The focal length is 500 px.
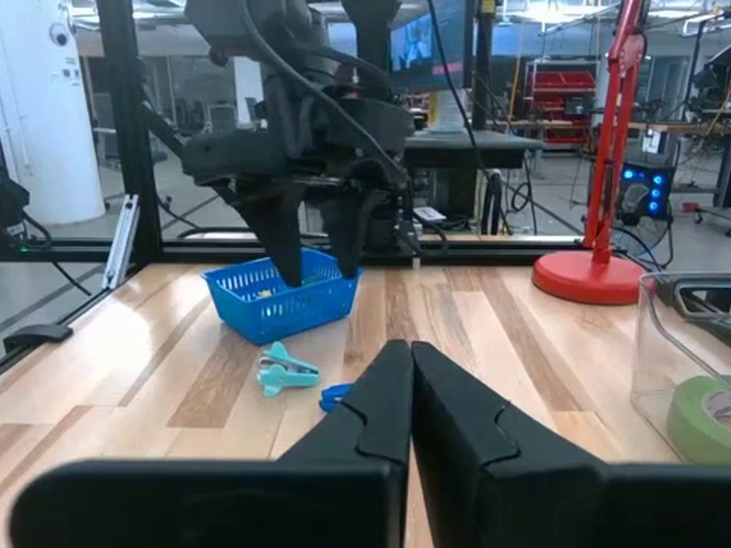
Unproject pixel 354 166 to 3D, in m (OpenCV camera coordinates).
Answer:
(-0.009, -0.085, 0.394)

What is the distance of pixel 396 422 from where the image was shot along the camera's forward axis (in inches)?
2.69

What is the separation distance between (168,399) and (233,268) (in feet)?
0.631

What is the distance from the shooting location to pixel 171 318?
0.577 metres

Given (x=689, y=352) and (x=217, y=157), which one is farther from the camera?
(x=689, y=352)

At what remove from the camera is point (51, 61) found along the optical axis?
3.279 metres

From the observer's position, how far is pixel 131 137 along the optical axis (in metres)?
0.706

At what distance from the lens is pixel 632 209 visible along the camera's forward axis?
354.7cm

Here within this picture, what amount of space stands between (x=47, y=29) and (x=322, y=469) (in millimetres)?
4135

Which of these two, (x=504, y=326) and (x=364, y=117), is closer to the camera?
(x=364, y=117)

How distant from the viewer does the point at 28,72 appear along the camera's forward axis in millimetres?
3265

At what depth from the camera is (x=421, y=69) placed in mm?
1140

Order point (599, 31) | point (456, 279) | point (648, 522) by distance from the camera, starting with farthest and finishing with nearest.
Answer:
point (599, 31) → point (456, 279) → point (648, 522)

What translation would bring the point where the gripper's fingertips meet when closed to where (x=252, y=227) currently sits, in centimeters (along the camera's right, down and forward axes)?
(-9.1, -5.2, 24.4)

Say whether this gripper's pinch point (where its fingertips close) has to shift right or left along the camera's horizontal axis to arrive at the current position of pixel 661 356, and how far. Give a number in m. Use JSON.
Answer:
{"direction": "right", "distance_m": 0.214}

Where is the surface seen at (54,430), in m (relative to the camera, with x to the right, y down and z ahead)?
(-0.243, 0.122, 0.382)

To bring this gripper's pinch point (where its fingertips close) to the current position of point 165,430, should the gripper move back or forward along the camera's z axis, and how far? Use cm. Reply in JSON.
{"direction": "forward", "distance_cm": 27.4}

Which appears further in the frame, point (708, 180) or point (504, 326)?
point (708, 180)

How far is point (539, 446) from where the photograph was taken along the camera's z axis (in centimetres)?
6.2

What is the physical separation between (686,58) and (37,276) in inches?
194.70

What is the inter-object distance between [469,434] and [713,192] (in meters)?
4.853

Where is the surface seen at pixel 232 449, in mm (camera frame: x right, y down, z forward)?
(-98, 129, 362)

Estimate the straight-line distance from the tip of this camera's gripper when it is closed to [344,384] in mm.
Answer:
349

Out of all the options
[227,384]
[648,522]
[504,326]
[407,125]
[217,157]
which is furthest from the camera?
[504,326]

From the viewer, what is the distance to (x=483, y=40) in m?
1.180

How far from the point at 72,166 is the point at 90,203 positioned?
272 mm

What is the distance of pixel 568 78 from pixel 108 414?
4.454m
